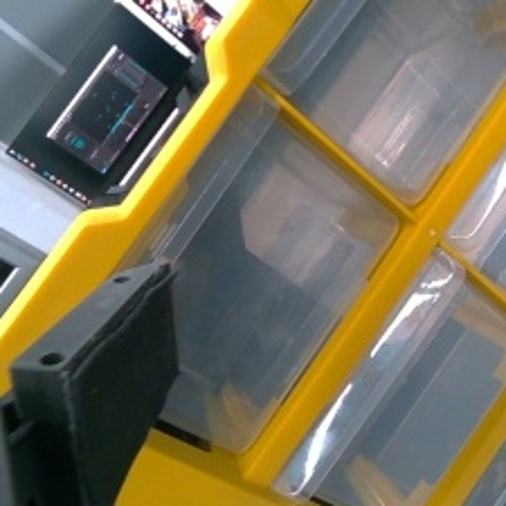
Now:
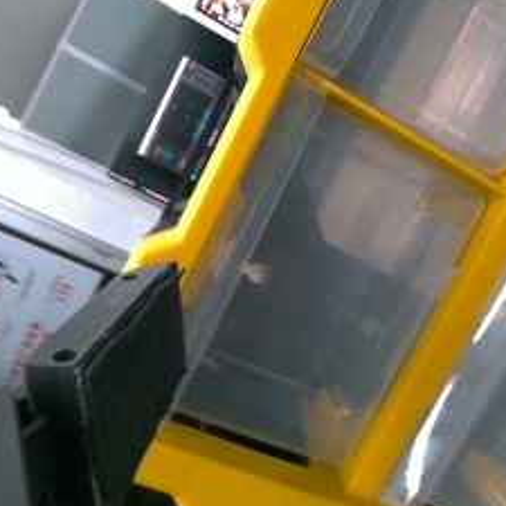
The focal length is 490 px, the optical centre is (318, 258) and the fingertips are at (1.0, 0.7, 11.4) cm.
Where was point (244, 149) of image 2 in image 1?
[198, 144]
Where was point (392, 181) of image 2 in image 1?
[317, 198]
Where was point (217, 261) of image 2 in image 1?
[157, 242]
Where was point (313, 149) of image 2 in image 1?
[256, 156]
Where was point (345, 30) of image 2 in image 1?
[303, 56]
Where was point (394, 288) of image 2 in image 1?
[305, 301]
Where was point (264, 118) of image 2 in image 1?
[220, 119]
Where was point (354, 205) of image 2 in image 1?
[277, 217]
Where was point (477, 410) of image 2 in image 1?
[369, 414]
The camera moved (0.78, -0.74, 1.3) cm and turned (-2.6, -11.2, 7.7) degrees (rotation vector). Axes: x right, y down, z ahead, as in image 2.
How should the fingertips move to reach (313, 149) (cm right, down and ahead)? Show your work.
Match in image 1: (256, 156)
Lens distortion: small
With the camera's turn undone = (256, 156) rotated by (2.6, 11.2, -7.7) degrees = (337, 136)
Parallax in x = 337 - 313 = 24 px
Pixels from centre = 337 - 318 = 19 px
Depth = (focal length * move right - pixels from centre * move ahead) / parallax = (490 * 0.78 - 19 * 1.3) / 24 = (382.2 - 24.7) / 24 = 357.5 / 24 = 14.9 cm
Right of the camera = (x - centre x) * depth / focal length = (313 - 318) * 14.9 / 490 = -0.2 cm
Down from the camera = (y - centre y) * depth / focal length = (149 - 258) * 14.9 / 490 = -3.3 cm
Offset = (right, down, depth) - fingertips = (-0.2, -3.3, 14.9) - (1.0, 0.7, 11.4) = (-1.2, -4.0, 3.5) cm
Between the fingers? no
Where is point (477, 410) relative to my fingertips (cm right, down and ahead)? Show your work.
Match in image 1: (369, 414)
Lens distortion: small
With the camera's turn undone = (369, 414) rotated by (2.6, 11.2, -7.7) degrees = (488, 381)
Parallax in y = 381 - 410 = -29 px
Pixels from centre = 381 - 258 = 123 px
Depth = (focal length * move down - pixels from centre * move ahead) / parallax = (490 * (-0.74) - 123 * 1.3) / (-29) = (-362.6 - 159.9) / (-29) = -522.5 / (-29) = 18.0 cm
Right of the camera = (x - centre x) * depth / focal length = (477 - 318) * 18.0 / 490 = 5.8 cm
Down from the camera = (y - centre y) * depth / focal length = (410 - 258) * 18.0 / 490 = 5.6 cm
Offset = (right, down, depth) - fingertips = (5.8, 5.6, 18.0) - (1.0, 0.7, 11.4) = (4.8, 4.9, 6.6) cm
Between the fingers? no
